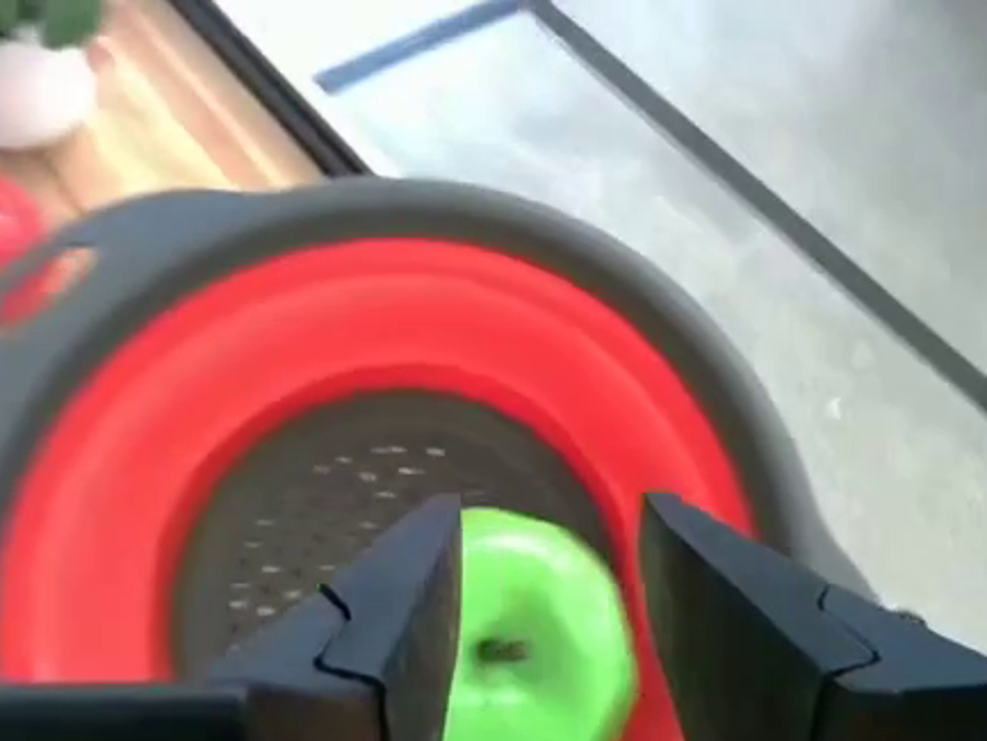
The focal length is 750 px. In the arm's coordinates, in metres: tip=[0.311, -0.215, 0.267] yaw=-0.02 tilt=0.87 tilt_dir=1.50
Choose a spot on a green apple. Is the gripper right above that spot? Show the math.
Green apple: pixel (504, 664)
Spot straight below the gripper: (522, 631)
Offset right in the picture ≈ -0.004 m
Offset up in the picture ≈ -0.007 m
Picture right, in the arm's axes = (cos(yaw), sin(yaw)) = (cos(-0.02), sin(-0.02)) = (1.000, -0.020)
Picture up, in the arm's axes = (-sin(yaw), cos(yaw)) = (0.020, 1.000)
Move = offset right * picture right + offset up * picture up = -0.004 * (1.000, -0.020) + (-0.007) * (0.020, 1.000) = (-0.004, -0.007) m
New position = tip + move = (0.311, -0.215) + (-0.004, -0.007) = (0.307, -0.222) m
Length of the move = sqrt((-0.004)^2 + (-0.007)^2) = 0.008 m
Lined up (within 0.02 m)? 0.008 < 0.02, so yes
